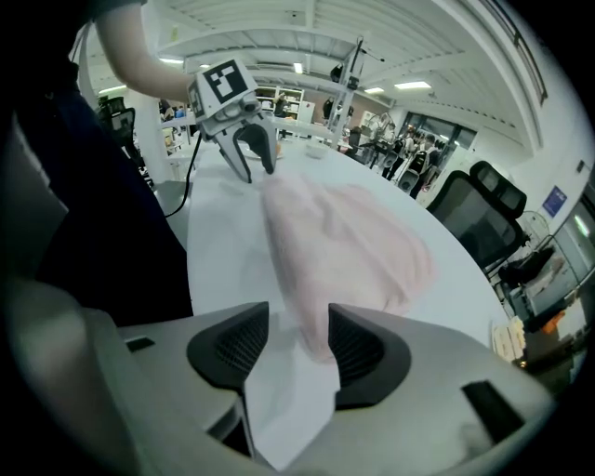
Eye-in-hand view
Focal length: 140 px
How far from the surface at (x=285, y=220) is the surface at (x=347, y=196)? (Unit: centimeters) Around 18.5 centimeters, point to point.
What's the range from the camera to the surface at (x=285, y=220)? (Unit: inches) About 9.2 inches from the camera.
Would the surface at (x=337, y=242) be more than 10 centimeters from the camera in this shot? yep
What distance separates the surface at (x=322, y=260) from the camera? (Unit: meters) Roughly 0.190 meters from the viewpoint.
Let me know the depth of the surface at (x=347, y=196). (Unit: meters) Around 0.330 meters.
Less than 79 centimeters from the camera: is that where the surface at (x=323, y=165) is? yep
